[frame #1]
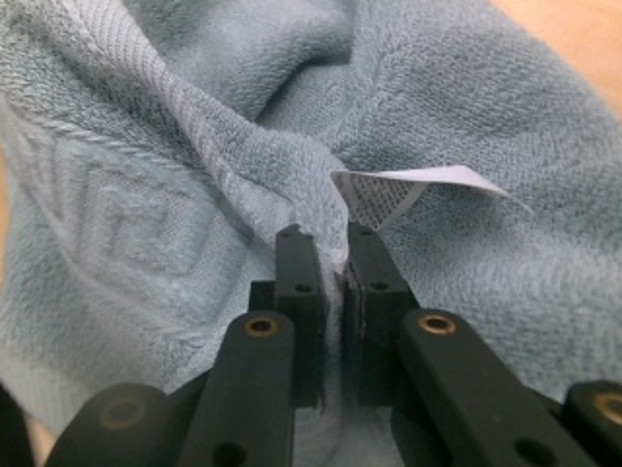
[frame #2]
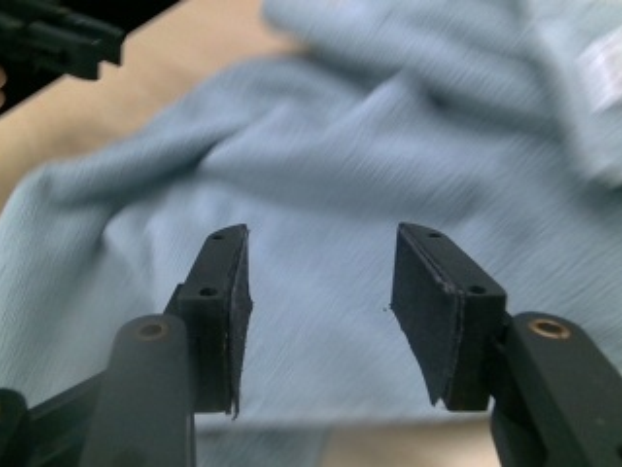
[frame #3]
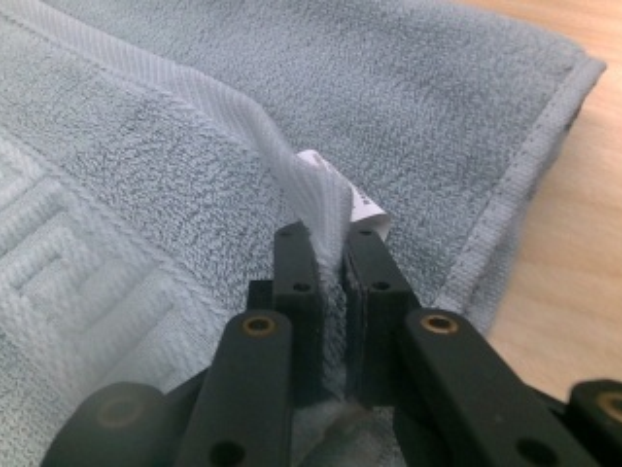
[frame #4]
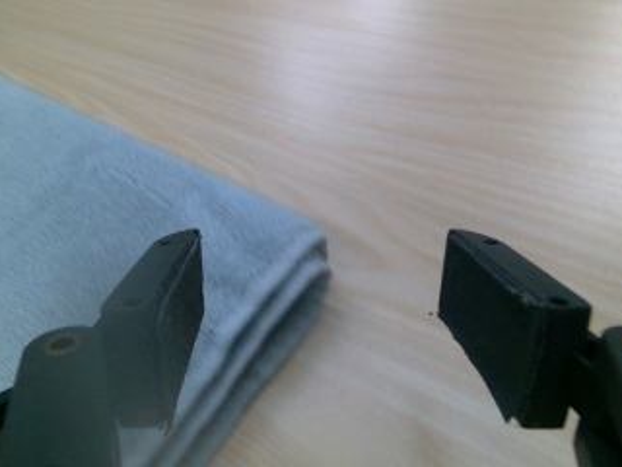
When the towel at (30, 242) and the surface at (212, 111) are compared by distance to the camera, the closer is the towel at (30, 242).
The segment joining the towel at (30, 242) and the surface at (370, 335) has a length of 17.1 centimetres.
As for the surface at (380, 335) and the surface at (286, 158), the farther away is the surface at (286, 158).
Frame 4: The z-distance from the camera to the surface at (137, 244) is 19.3 centimetres.
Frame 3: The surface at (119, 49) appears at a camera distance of 15.9 centimetres.
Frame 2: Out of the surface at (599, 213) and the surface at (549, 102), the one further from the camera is the surface at (549, 102).
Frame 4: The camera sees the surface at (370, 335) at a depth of 16.2 centimetres.
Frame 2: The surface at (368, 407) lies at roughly 17.6 centimetres from the camera.
